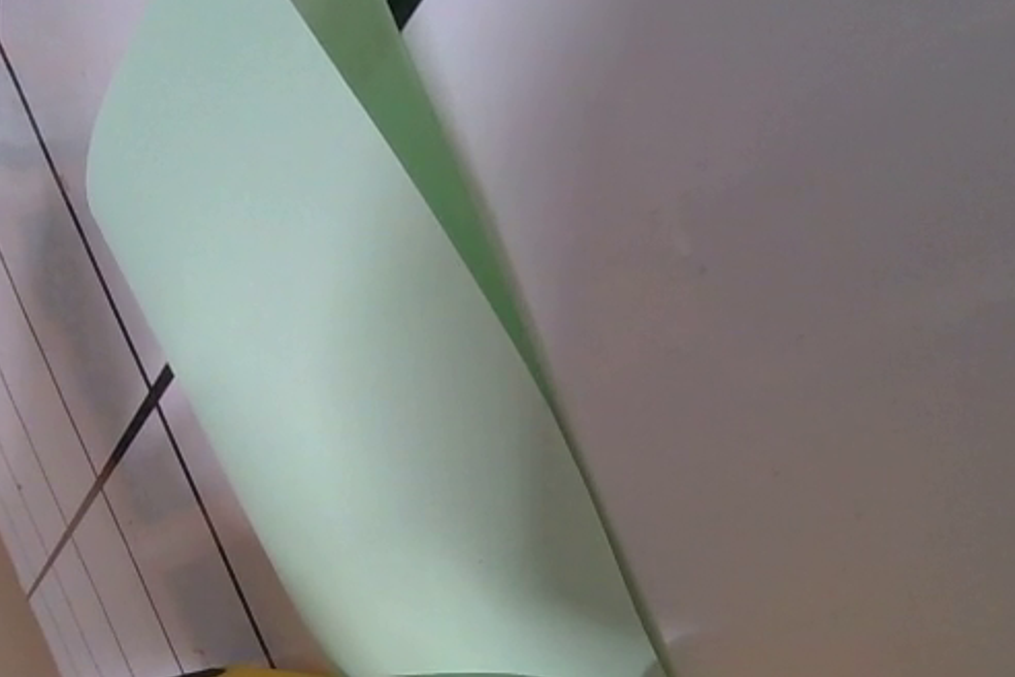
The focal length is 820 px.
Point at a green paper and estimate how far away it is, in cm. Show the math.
Location: (378, 422)
Endpoints: (154, 2), (510, 671)
Span in the image = sqrt((510 - 154)^2 + (671 - 2)^2) = 758 px
Actual span ≈ 11.6 cm
Distance = focal length * actual span / span in the image = 820 * 11.6 / 758 = 12.5 cm
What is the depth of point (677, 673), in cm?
8.9
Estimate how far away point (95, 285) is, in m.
0.206
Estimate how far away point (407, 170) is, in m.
0.095
